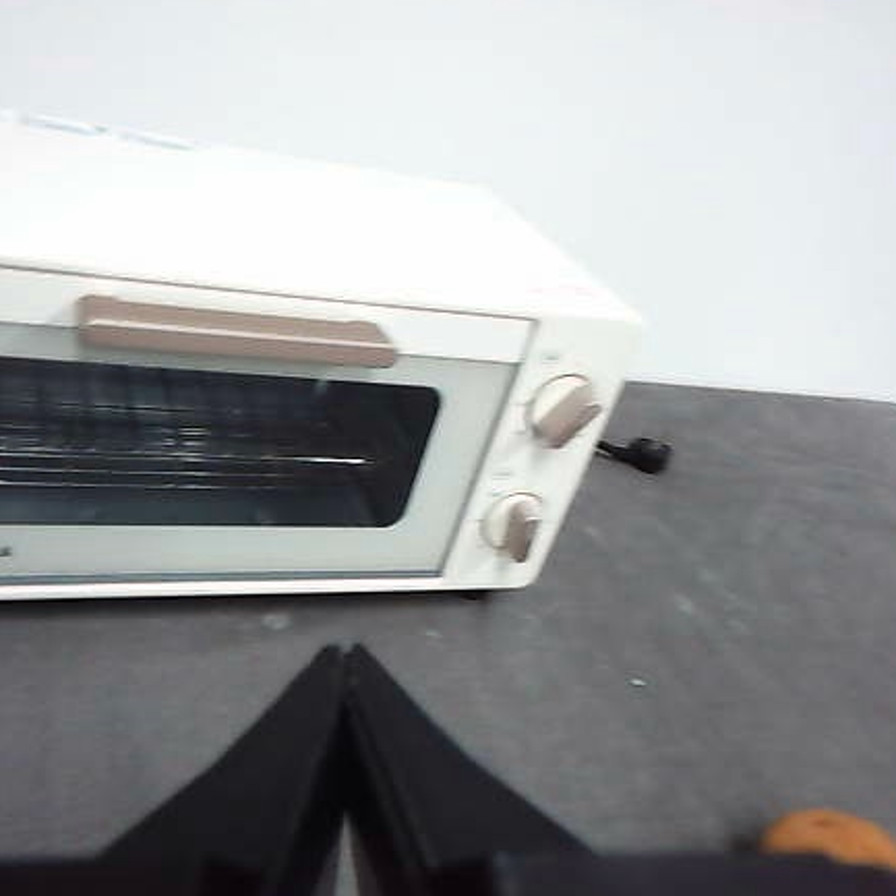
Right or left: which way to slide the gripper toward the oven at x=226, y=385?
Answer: left
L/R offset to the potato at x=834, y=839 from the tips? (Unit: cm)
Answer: 21.8 to the right
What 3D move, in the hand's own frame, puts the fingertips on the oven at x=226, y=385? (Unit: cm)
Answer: 5.5 to the left / 3.7 down / 31.9 forward
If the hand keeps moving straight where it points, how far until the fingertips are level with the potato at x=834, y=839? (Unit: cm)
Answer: 23.5
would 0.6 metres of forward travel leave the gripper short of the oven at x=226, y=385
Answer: No
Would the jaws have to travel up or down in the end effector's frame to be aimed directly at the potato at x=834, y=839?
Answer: down
